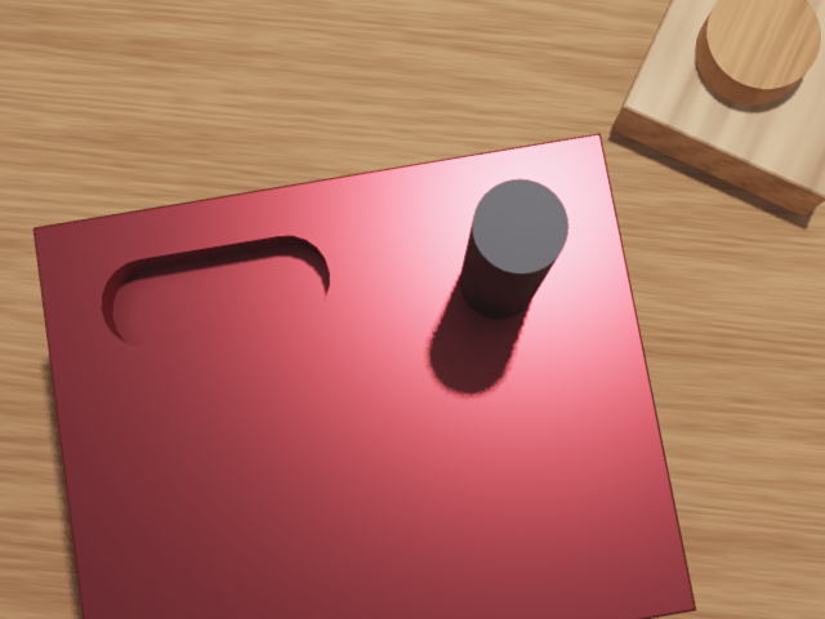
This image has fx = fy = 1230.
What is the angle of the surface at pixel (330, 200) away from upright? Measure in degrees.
90 degrees
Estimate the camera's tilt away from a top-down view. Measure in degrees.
9 degrees
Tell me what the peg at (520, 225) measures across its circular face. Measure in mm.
16mm
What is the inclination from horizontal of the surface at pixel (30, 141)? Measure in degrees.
0 degrees
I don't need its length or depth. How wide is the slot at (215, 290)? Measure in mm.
18mm
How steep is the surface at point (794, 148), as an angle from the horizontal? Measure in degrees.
0 degrees
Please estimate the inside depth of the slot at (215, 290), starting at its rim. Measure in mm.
10mm
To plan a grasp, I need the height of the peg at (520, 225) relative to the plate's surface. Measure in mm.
51mm
